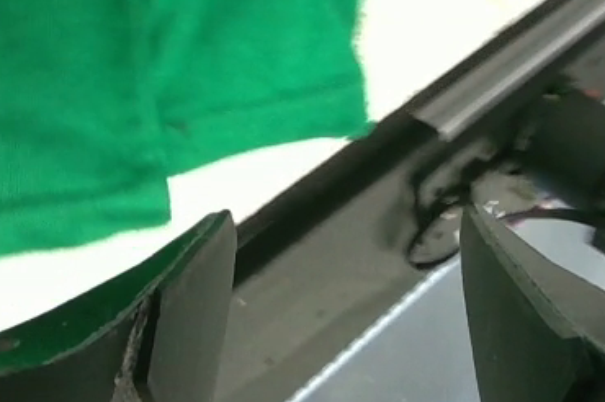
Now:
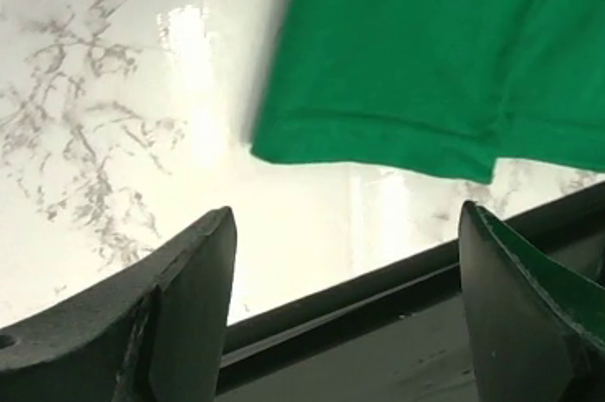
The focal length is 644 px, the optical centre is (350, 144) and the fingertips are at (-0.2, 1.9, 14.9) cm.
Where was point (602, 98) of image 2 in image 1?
[320, 53]
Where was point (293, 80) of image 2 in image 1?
out of view
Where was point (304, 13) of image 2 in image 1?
out of view
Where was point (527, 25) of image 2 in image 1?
[140, 10]
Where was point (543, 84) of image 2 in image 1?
[215, 69]
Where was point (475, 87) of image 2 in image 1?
[88, 119]
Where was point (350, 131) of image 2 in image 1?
out of view
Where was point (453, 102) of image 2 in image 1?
[57, 153]
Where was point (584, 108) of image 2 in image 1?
[297, 73]
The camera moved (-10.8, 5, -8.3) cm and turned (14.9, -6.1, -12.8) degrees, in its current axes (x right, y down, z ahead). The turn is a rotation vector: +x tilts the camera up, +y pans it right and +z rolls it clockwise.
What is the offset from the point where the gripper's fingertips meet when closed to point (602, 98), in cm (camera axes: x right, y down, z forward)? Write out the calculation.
In image 1: (320, 53)
Lens distortion: small
With the camera's turn undone = (320, 53) rotated by (-14.9, 6.1, 12.8) degrees = (391, 224)
Disparity in x = 391 - 602 = -211 px
Pixels from centre = 391 - 350 = 41 px
Depth = (focal length · move right - pixels from centre · move ahead) / disparity = (644 · (-10.8) - 41 · (-8.3)) / (-211) = (-6955.2 - (-340.3)) / (-211) = -6614.9 / (-211) = 31.4 cm
Right of the camera = (x - centre x) · depth / focal length = (602 - 350) · 31.4 / 644 = 12.3 cm
Down from the camera = (y - centre y) · depth / focal length = (98 - 144) · 31.4 / 644 = -2.2 cm
From the fingertips = (right, down, depth) - fingertips = (12.3, -2.2, 31.4) - (-0.2, 1.9, 14.9) = (12.5, -4.1, 16.5) cm
Between the fingers? no
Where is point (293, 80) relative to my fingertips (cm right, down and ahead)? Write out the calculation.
In image 1: out of view, so can't triangulate
Estimated depth ≈ 22.3 cm
Right of the camera = (x - centre x) · depth / focal length = (293 - 350) · 22.3 / 644 = -2.0 cm
Down from the camera = (y - centre y) · depth / focal length = (80 - 144) · 22.3 / 644 = -2.2 cm
From the fingertips = (right, down, depth) - fingertips = (-2.0, -2.2, 22.3) - (-0.2, 1.9, 14.9) = (-1.8, -4.1, 7.4) cm
Between the fingers? no
